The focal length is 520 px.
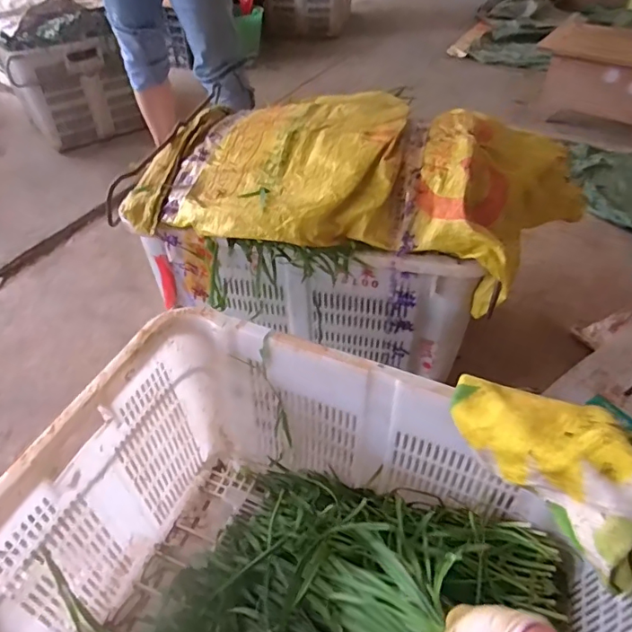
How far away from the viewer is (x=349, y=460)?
826mm

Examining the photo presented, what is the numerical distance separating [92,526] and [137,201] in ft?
1.727

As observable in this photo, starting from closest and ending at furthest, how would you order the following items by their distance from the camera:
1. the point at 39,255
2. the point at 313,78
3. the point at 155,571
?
the point at 155,571
the point at 39,255
the point at 313,78

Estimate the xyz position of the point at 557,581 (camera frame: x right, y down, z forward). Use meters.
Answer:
(0.332, 0.364, 0.712)

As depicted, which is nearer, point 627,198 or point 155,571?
point 155,571

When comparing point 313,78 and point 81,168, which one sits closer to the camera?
point 81,168

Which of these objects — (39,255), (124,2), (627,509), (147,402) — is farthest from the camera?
(39,255)

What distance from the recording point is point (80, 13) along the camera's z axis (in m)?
1.719

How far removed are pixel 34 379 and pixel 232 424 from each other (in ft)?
1.747

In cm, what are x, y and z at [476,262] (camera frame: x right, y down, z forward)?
(24.4, -8.1, 79.1)

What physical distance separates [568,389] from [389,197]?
552 mm

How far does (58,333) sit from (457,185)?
38.80 inches

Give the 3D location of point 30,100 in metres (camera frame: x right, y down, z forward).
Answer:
(-1.040, -0.782, 1.888)

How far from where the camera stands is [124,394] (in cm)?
70.4

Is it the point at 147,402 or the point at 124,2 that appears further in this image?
the point at 124,2

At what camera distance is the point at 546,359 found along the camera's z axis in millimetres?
1158

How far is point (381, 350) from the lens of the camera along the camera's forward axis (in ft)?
3.323

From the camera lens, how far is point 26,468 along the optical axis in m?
0.585

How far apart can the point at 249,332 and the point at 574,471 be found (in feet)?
1.415

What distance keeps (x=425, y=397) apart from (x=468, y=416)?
6.1 centimetres

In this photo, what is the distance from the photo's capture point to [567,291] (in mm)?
1328

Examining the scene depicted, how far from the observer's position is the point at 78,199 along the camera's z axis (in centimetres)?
168.6

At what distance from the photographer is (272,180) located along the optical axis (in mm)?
879
